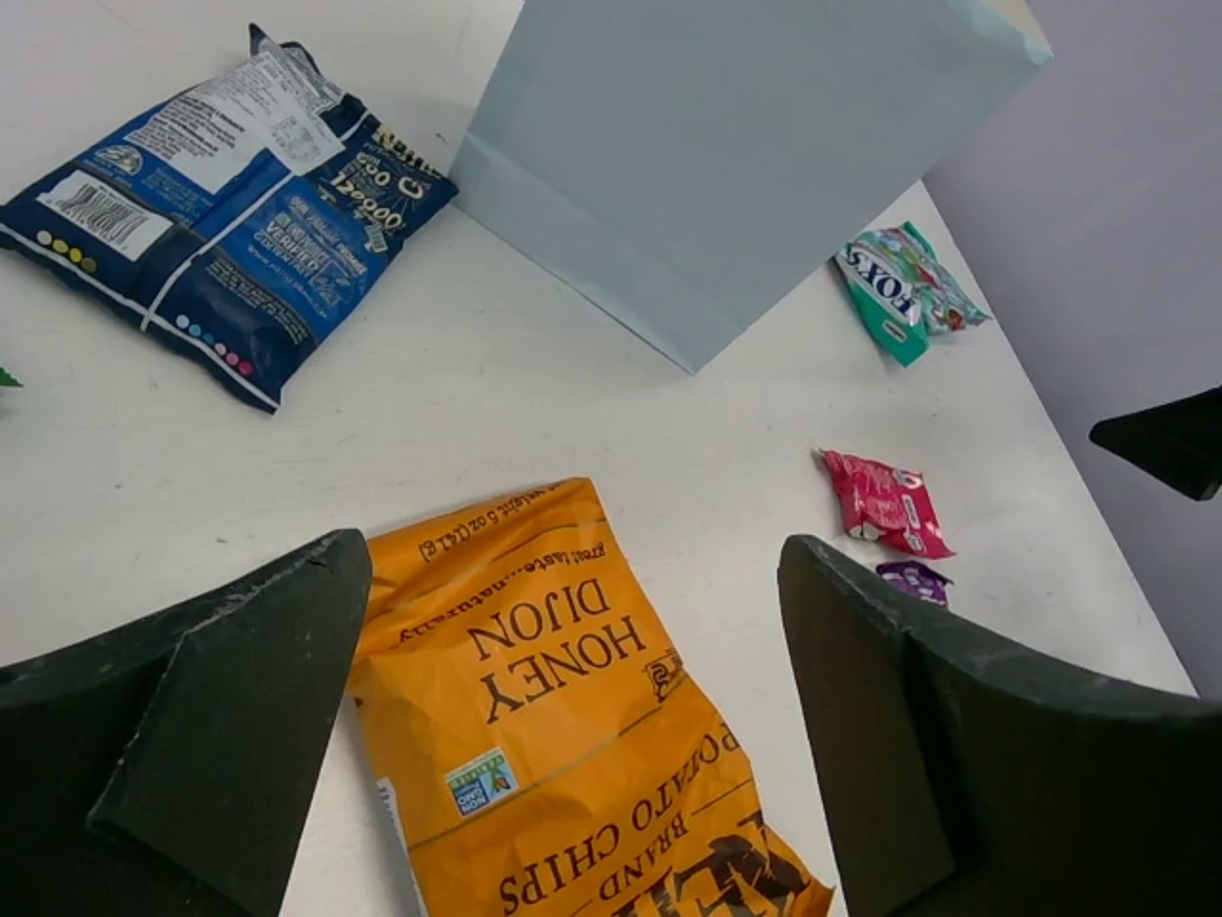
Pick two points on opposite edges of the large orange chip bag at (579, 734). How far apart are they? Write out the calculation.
True size: about 14.6 cm
Edge pixels: (392, 809), (695, 688)
Apparent size = sqrt((695 - 392)^2 + (809 - 688)^2) = 326 px
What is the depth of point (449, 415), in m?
0.414
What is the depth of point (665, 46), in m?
0.352
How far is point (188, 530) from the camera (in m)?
0.326
